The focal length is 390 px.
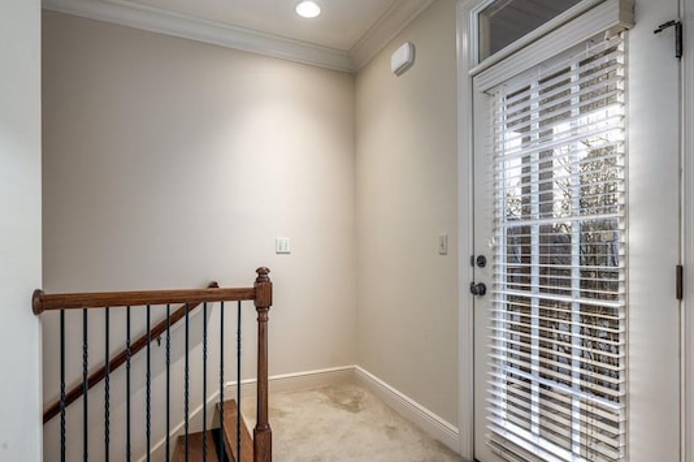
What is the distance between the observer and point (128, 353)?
1.67 meters

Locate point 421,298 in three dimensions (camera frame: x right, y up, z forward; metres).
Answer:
(0.46, -0.42, 2.42)

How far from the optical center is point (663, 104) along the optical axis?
1.29 meters

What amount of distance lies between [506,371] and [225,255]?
1961 mm

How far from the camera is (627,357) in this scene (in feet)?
4.48

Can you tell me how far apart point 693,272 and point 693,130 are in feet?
1.39

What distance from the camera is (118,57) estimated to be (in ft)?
8.50

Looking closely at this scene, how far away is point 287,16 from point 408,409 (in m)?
2.72

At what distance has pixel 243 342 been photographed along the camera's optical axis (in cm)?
285

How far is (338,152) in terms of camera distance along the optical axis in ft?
10.6

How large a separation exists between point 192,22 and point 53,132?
1.17 metres

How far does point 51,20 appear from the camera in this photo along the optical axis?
2421 millimetres

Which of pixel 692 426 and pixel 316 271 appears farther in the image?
pixel 316 271

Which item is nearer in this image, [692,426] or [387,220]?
[692,426]

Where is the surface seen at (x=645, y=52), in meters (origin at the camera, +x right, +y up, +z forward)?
(0.99, 0.59, 1.34)

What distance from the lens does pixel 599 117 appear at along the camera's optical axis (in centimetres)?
147

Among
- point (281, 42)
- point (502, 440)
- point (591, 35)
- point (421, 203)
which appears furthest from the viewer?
point (281, 42)

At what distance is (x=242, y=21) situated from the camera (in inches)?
109

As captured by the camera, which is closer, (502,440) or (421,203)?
(502,440)

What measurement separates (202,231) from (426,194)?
1.57 metres

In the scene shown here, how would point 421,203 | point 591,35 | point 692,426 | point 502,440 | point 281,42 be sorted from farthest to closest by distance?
point 281,42 → point 421,203 → point 502,440 → point 591,35 → point 692,426

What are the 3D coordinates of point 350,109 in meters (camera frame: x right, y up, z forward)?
(0.02, 1.00, 3.28)

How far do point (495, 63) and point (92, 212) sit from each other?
250 centimetres
